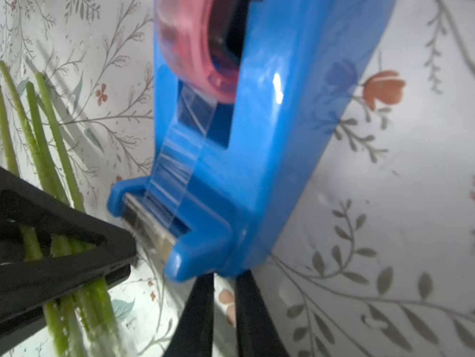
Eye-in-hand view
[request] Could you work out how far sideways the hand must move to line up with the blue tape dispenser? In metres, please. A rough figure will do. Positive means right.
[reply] 0.01
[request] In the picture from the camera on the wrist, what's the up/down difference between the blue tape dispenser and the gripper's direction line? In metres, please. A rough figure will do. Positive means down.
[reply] -0.09
